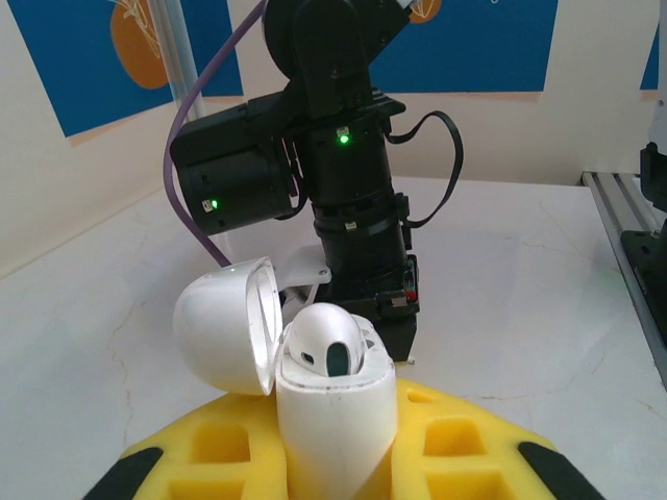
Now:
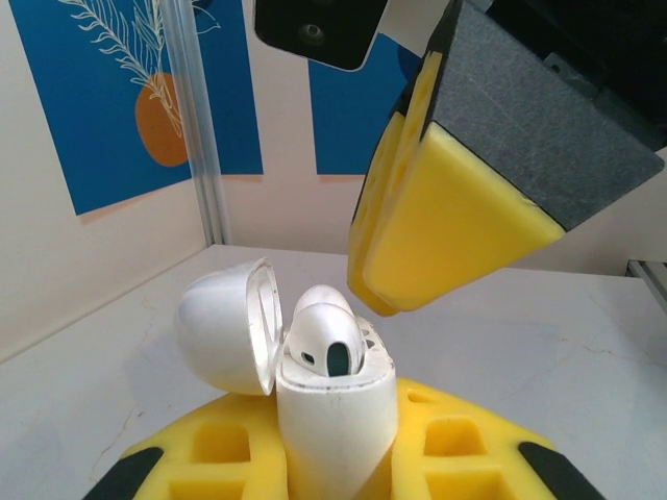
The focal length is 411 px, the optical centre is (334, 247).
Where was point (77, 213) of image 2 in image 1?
[66, 135]
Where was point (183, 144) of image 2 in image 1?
[163, 65]
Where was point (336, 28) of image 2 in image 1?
moved
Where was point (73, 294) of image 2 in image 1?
[72, 212]
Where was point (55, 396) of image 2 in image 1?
[70, 294]
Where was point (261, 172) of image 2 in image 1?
[241, 93]
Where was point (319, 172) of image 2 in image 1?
hidden
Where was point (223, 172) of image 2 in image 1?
[204, 94]
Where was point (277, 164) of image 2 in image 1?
[256, 84]
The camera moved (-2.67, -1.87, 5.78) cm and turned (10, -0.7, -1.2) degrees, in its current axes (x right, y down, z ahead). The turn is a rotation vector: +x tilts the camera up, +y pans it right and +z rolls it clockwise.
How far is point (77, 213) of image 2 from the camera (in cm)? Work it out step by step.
In image 1: (66, 135)
Lens distortion: small
Without the rotation = (66, 135) rotated by (-10, 0.7, 1.2) degrees = (83, 205)
Parallax in y = 205 - 213 = -8 px, too small to triangulate
Depth ≈ 57.8 cm
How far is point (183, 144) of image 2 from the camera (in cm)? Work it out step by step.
In image 1: (163, 65)
Lens distortion: small
Without the rotation = (163, 65) rotated by (-10, 0.7, 1.2) degrees = (182, 143)
Parallax in x = 182 - 183 = -1 px, too small to triangulate
Depth ≈ 76.5 cm
